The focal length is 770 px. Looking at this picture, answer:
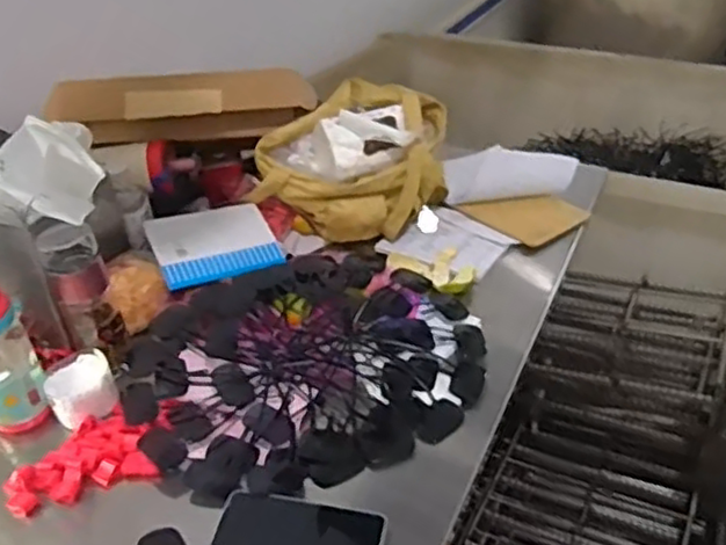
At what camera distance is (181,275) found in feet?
3.34

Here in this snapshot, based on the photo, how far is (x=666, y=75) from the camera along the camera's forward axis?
6.338 feet

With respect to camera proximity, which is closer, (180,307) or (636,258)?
(180,307)

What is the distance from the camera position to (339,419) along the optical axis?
86.4 cm

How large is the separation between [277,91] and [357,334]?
1.482 ft

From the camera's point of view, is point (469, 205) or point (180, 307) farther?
point (469, 205)

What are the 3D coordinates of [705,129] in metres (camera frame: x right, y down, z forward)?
(0.812, -0.339, 1.835)

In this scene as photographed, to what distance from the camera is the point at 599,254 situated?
1475mm

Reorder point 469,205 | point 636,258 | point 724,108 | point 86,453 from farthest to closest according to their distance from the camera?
point 724,108, point 636,258, point 469,205, point 86,453

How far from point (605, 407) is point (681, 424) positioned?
0.13 meters

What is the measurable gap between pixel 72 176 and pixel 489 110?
1450 millimetres

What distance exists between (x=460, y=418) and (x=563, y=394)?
557 mm

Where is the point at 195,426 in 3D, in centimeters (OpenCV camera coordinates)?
(-19.0, 17.5, 88.0)

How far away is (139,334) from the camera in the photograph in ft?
3.24

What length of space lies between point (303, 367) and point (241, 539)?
0.741ft

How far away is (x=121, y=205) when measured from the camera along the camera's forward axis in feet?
3.44

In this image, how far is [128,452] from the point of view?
33.41 inches

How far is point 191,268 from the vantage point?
1029 millimetres

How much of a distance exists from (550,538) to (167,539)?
0.73 meters

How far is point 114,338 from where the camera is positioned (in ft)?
3.06

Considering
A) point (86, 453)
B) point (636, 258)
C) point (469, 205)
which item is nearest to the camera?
point (86, 453)

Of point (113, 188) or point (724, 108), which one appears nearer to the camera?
point (113, 188)

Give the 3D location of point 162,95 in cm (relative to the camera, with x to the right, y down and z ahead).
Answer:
(-30.0, -26.5, 116.0)
